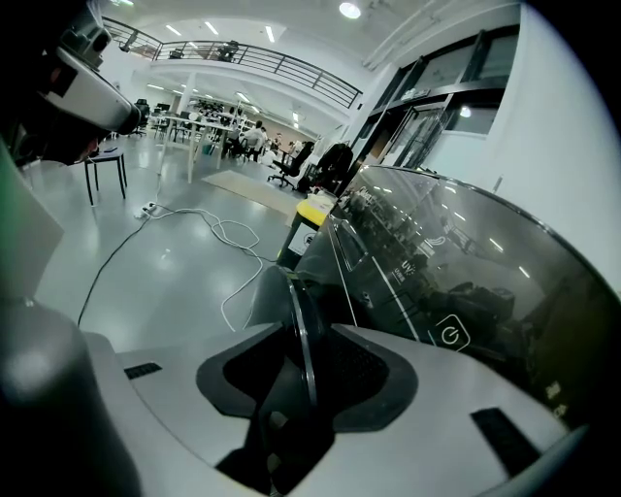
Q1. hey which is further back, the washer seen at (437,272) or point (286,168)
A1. point (286,168)

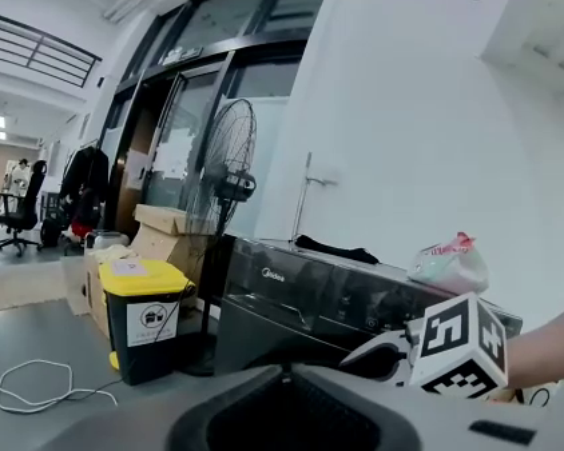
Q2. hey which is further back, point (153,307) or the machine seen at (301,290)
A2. point (153,307)

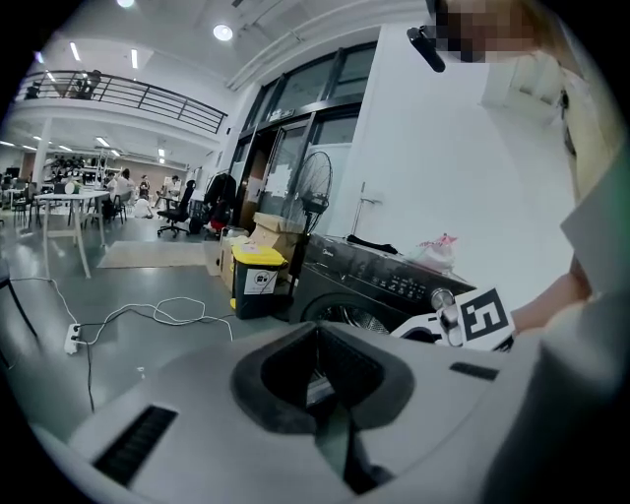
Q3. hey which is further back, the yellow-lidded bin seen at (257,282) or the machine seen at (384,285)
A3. yellow-lidded bin

